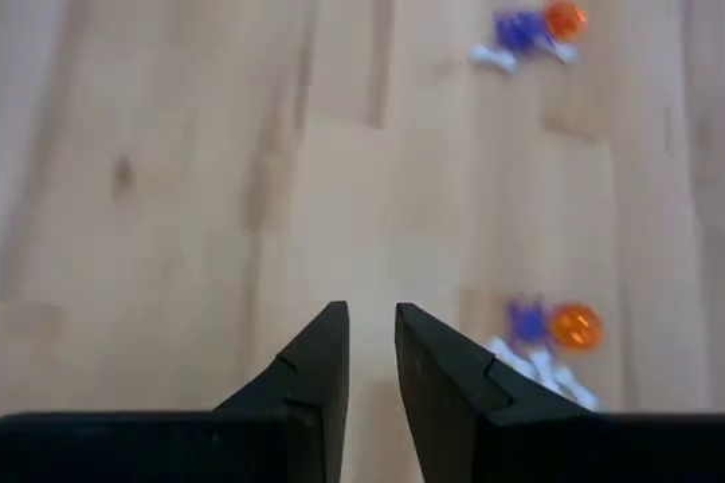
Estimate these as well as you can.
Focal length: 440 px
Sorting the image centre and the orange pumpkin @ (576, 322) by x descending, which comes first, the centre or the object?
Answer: The object
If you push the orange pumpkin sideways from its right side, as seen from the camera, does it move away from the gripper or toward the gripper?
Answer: Toward the gripper
